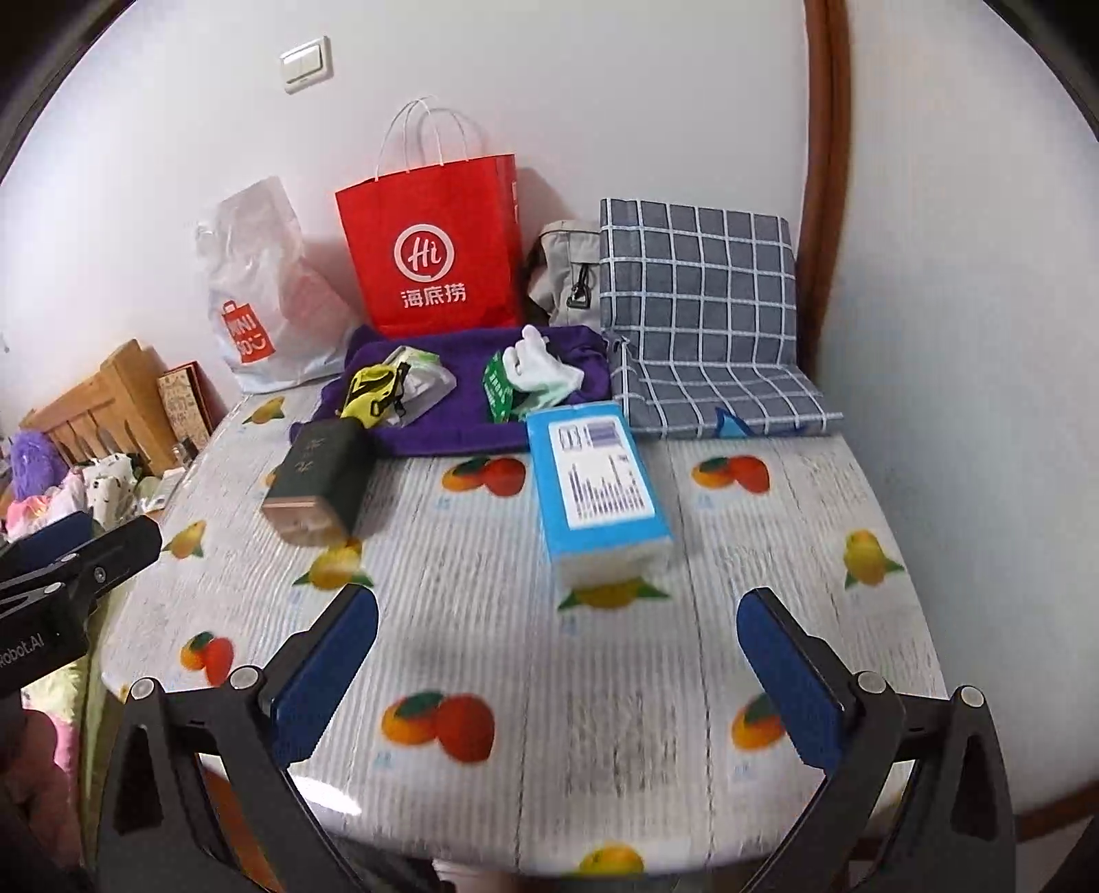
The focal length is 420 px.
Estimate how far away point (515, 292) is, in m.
0.553
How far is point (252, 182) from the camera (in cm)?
45.9
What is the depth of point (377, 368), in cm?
49.0
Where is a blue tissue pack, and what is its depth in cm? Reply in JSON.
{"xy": [604, 525], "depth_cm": 29.7}
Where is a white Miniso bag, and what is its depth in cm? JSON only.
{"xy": [280, 323], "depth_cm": 46.3}
